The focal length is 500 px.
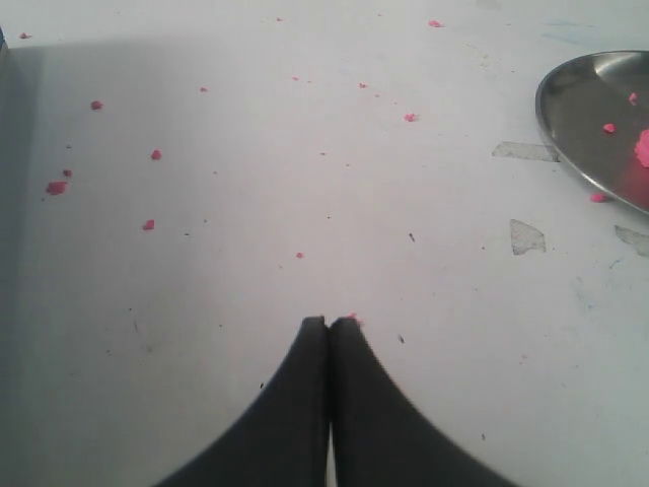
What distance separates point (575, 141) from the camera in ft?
1.256

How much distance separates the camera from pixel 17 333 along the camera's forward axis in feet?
0.848

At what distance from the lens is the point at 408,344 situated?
26.0cm

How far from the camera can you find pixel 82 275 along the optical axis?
0.286m

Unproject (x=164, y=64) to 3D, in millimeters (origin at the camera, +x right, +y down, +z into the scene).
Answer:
(-146, -144, 462)

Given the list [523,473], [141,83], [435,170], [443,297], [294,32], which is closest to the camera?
[523,473]

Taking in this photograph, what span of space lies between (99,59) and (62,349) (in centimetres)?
31.2

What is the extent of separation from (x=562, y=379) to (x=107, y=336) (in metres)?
0.229

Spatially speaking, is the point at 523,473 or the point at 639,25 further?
the point at 639,25

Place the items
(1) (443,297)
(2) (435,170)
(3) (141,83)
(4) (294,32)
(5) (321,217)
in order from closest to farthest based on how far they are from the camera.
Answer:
(1) (443,297) → (5) (321,217) → (2) (435,170) → (3) (141,83) → (4) (294,32)

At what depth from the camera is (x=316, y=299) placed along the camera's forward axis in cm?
27.8

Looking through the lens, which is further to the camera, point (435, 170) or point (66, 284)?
point (435, 170)

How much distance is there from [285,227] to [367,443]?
252 mm

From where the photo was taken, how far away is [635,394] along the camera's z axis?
0.243 meters

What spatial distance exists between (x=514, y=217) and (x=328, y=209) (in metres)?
0.122

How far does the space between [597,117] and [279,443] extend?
42.9cm

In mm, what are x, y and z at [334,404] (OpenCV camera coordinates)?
(2, 33, 91)

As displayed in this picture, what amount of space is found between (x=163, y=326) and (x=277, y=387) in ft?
0.645

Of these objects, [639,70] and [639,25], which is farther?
[639,25]

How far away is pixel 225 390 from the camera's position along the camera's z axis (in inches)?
9.45

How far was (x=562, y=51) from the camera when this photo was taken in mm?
497

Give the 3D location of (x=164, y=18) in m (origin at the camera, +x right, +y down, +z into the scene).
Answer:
(-0.167, -0.213, 0.530)

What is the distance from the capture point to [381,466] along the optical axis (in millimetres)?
63
